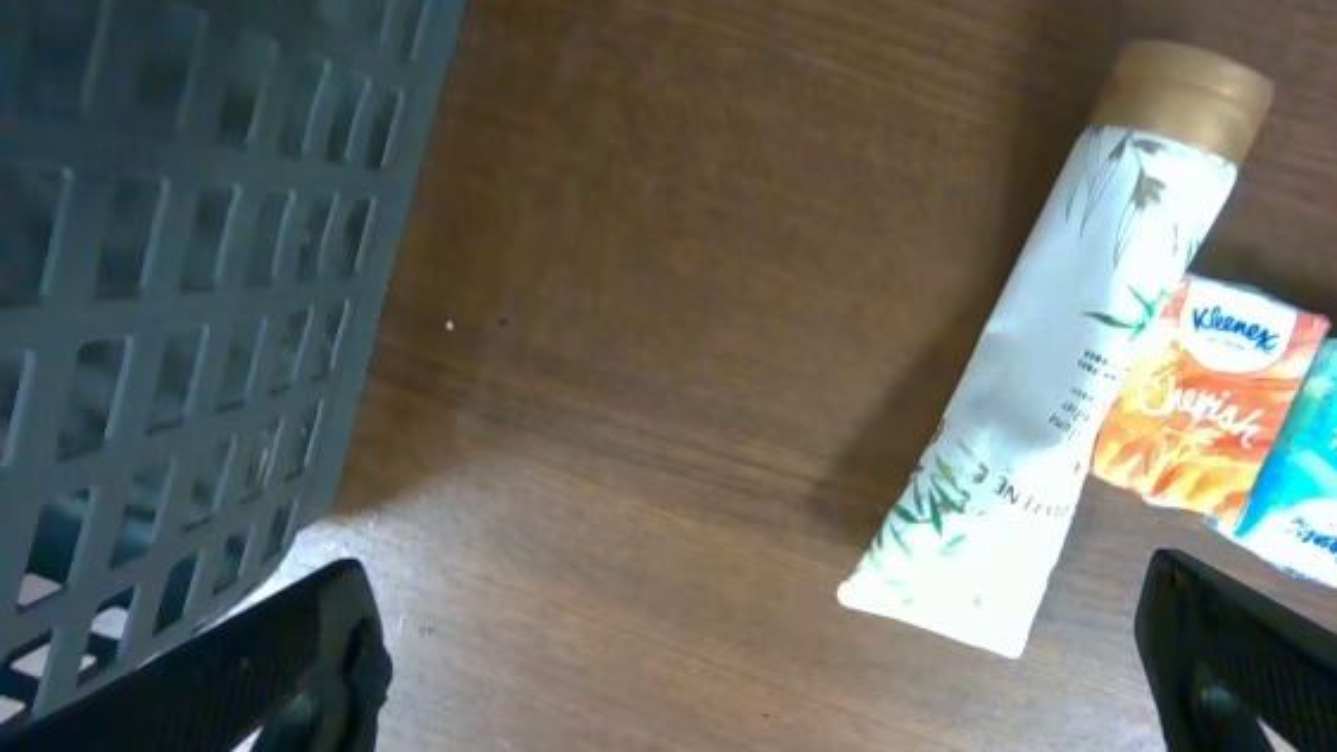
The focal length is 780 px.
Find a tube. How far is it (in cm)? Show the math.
Position in the image: (959, 560)
Opposite edges: (926, 629), (1189, 48)
Span in the image = √((1189 − 926)² + (629 − 48)²) = 638 px
Actual span ≈ 20.8 cm
Depth = focal length × actual span ÷ span in the image = 780 × 20.8 ÷ 638 = 25.4 cm
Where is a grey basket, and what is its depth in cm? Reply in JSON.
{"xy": [229, 24], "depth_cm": 17.3}
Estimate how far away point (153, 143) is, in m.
0.162
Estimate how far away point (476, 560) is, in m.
0.312
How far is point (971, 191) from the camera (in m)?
0.284
